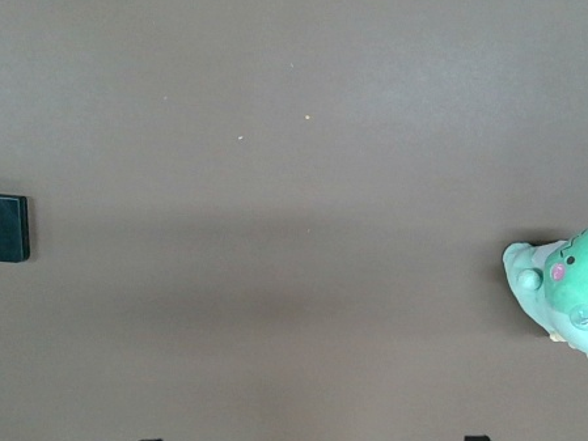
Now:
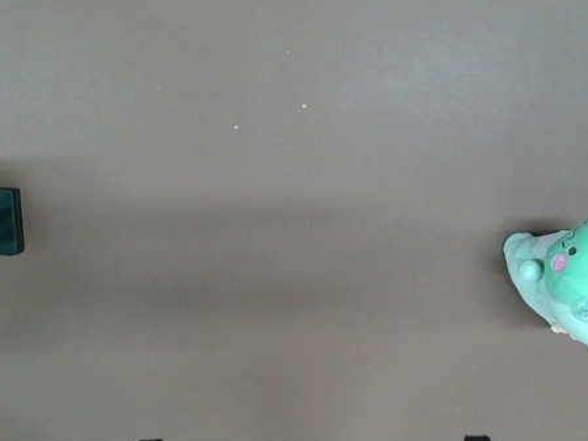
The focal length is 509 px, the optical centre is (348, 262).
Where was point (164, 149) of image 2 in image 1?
[169, 159]
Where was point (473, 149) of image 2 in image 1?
[473, 161]
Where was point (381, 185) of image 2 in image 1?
[383, 195]
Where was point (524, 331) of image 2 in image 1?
[523, 340]
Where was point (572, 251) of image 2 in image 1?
[571, 261]
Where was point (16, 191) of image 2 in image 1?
[23, 199]
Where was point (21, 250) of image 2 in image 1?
[26, 257]
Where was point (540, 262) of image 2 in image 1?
[539, 271]
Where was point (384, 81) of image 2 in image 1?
[386, 94]
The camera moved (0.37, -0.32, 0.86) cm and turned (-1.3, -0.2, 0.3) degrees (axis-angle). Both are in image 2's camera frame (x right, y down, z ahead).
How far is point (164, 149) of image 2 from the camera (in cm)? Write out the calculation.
Match in image 1: (169, 159)
Lens distortion: small
With the camera's turn undone = (169, 159) rotated by (1.3, 0.2, -0.3) degrees = (170, 148)
Disparity in x = 170 - 164 = 6 px, too small to triangulate
Depth by eye ~ 60.0 cm
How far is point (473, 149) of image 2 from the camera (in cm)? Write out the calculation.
Match in image 1: (473, 161)
Lens distortion: small
With the camera's turn undone = (473, 161) rotated by (1.3, 0.2, -0.3) degrees = (475, 148)
Disparity in x = 475 - 473 = 2 px, too small to triangulate
Depth by eye ~ 59.1 cm
